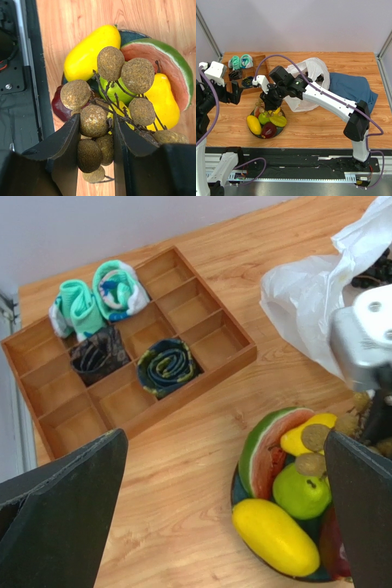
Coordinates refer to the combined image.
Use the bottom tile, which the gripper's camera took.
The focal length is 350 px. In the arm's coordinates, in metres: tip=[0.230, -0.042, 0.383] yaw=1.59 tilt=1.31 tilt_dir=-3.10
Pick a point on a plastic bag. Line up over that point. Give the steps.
Plastic bag: at (308, 295)
Going straight down, the gripper lands at: (251, 516)
Error right in the picture ≈ 0.078 m
Error up in the picture ≈ 0.246 m
Picture right, in the arm's axes = (cos(yaw), sin(yaw)) = (cos(1.59), sin(1.59)) = (-0.019, 1.000)
Picture up, in the arm's axes = (-sin(yaw), cos(yaw)) = (-1.000, -0.019)
Move = error right × picture right + error up × picture up = 0.078 × (-0.019, 1.000) + 0.246 × (-1.000, -0.019) = (-0.247, 0.073) m
New position = tip + move = (0.230, -0.042) + (-0.247, 0.073) = (-0.017, 0.031) m
Distance to move = √((-0.247)² + 0.073²) = 0.258 m
Already lined up (within 0.02 m)? 0.258 ≥ 0.02, so no
